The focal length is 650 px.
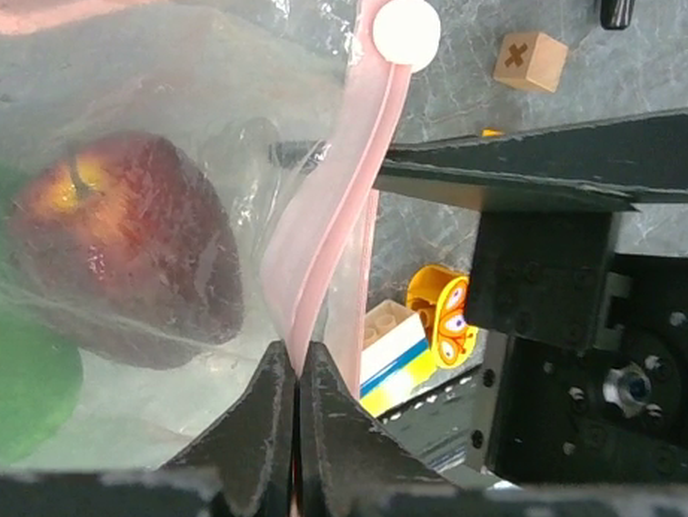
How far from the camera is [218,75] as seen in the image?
30.9cm

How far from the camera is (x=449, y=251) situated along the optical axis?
45.4 cm

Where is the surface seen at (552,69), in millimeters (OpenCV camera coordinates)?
(134, -122, 425)

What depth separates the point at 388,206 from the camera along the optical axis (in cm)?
41.5

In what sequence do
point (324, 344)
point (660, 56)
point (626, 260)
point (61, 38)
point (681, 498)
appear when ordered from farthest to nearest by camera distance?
point (660, 56)
point (61, 38)
point (626, 260)
point (324, 344)
point (681, 498)

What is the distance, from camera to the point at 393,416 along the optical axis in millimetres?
462

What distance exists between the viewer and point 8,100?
0.927ft

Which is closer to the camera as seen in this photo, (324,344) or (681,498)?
(681,498)

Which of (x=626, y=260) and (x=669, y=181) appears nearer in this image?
(x=669, y=181)

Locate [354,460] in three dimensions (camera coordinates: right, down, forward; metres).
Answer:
(0.001, 0.025, 0.080)

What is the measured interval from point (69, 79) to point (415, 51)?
19.9 cm

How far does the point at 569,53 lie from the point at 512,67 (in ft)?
0.242

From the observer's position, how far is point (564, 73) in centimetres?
47.4

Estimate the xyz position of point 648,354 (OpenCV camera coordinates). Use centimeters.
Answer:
(8.0, 2.6, 17.4)

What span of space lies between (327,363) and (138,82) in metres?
0.227

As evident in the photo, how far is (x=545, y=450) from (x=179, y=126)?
0.721ft

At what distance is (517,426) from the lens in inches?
7.93

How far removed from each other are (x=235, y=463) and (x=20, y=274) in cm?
25.4

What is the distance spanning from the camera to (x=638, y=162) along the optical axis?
14.8 cm

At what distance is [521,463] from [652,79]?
43.9cm

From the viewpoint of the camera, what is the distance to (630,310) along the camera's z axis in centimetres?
18.1

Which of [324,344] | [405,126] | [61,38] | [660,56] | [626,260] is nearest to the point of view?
[324,344]

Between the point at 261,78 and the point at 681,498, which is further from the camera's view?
the point at 261,78
